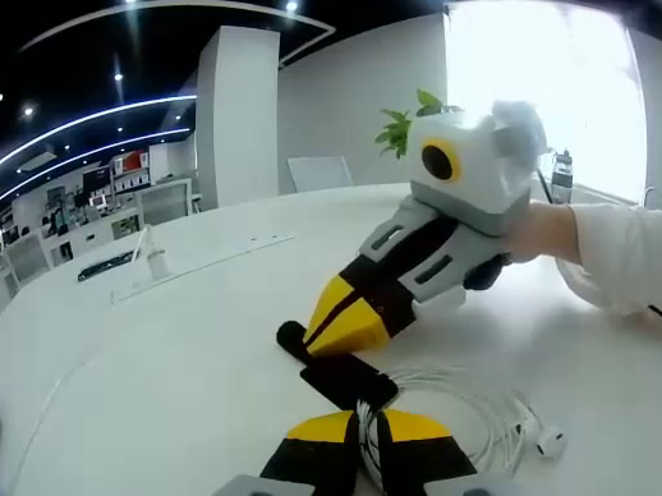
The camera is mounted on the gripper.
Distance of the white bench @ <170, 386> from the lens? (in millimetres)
134

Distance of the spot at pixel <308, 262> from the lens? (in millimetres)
322

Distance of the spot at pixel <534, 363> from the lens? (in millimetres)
127

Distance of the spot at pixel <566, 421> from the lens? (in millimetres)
78

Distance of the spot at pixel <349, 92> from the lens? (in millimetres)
2596

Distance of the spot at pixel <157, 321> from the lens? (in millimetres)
210

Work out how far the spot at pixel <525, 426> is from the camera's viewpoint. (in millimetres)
86

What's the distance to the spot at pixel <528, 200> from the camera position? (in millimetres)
138

